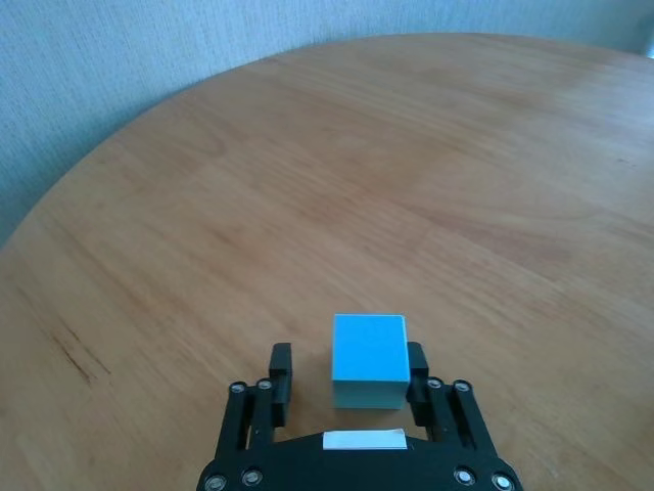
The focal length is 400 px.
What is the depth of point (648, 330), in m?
0.193
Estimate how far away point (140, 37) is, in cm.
34.4
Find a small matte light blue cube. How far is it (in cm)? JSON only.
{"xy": [368, 360], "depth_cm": 15.9}
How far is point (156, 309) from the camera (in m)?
0.218
